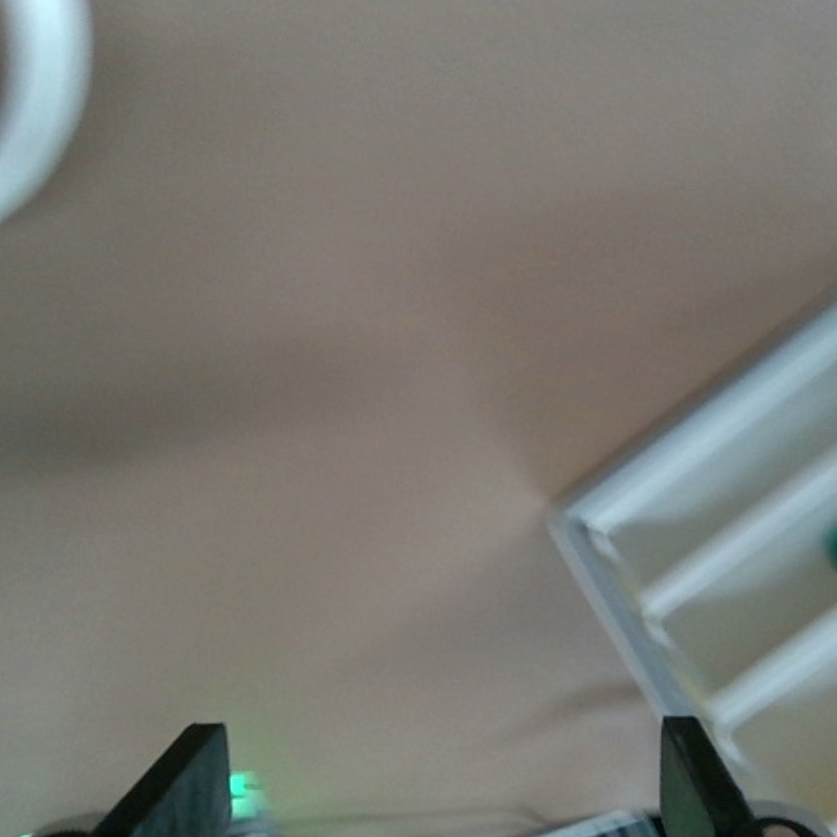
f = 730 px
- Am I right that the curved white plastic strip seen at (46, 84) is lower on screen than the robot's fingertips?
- No.
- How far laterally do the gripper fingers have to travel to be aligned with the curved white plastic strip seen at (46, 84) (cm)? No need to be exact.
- Should be 13 cm left.
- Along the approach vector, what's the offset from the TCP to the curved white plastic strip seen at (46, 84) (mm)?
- Close to 81 mm.
